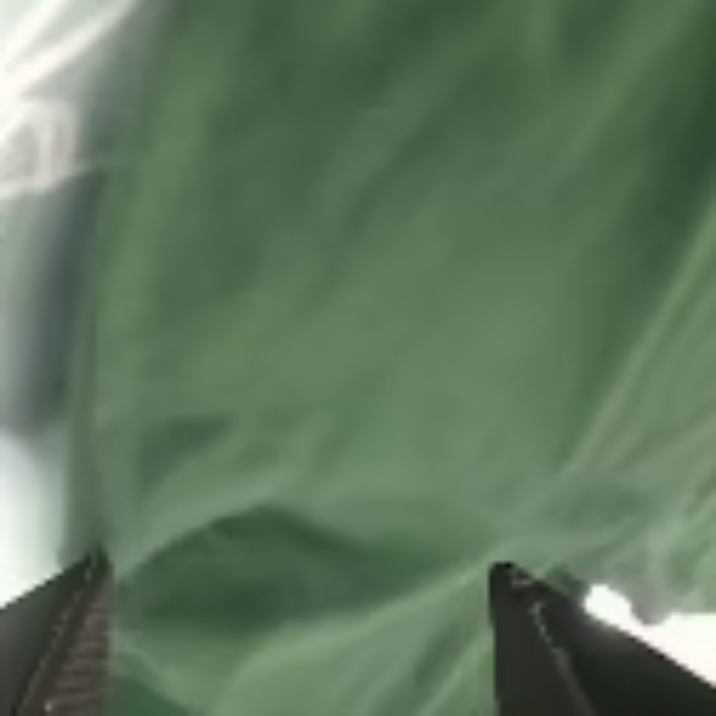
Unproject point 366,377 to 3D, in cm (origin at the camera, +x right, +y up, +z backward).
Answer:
(0.1, -0.4, -24.0)

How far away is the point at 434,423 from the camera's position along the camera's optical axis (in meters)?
0.267

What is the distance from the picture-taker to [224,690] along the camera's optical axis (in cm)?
27.5

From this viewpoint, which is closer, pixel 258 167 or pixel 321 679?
pixel 258 167

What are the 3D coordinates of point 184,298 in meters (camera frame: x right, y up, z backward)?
(-0.025, 0.009, -0.195)

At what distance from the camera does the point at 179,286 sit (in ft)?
0.634

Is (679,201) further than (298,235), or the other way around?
(679,201)

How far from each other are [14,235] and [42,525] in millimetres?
56

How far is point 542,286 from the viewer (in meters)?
0.263

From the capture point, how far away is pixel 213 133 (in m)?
0.179

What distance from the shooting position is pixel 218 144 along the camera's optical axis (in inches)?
7.14

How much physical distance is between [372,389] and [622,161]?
6.3 centimetres

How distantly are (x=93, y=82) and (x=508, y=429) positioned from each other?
5.97 inches

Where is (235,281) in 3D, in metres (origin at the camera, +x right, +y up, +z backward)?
(-0.018, 0.011, -0.200)

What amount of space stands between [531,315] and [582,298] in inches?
0.62

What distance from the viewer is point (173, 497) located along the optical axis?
0.220 m

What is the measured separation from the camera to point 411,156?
21.1 cm

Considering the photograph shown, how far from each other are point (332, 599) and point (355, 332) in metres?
0.075

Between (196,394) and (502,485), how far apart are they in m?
0.114

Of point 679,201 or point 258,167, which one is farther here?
point 679,201

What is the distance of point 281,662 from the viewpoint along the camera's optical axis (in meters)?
0.281
